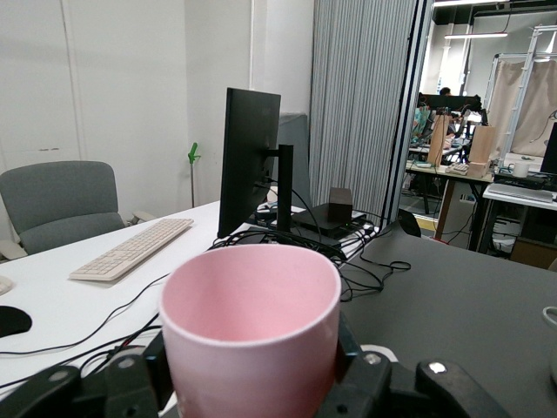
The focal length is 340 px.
Give the pixel coordinates of a white desk. If something is missing from the image, reply "NOT_FOUND". (52, 305)
Give me the direct distance from the spot at pixel (428, 157) to the monitor seen at (251, 160). (in meters) No need to be exact. Reply in plain English. If something is missing from the image, reply "NOT_FOUND". 2.3 meters
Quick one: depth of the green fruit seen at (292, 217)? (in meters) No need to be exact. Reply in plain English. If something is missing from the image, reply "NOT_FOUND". NOT_FOUND
Locate a keyboard and estimate the distance from the camera (meters). If something is missing from the image, reply "NOT_FOUND". (131, 248), 1.0 meters
Would you say the grey chair lies more than 2 meters from where the camera is? Return a boolean. If something is missing from the image, reply "NOT_FOUND". False
Need to know if the spot at pixel (163, 66) is further from the camera than the spot at pixel (304, 280). Return a boolean. True
Tell me the distance between the camera and the spot at pixel (424, 290). (in meters) No need to be exact. Reply in plain English. 0.9 meters.
